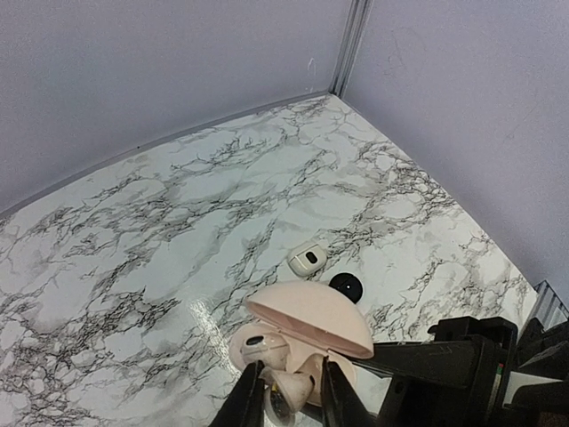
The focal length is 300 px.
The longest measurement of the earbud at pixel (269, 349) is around 0.6 in.
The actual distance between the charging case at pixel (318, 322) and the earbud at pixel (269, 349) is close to 0.8 in.
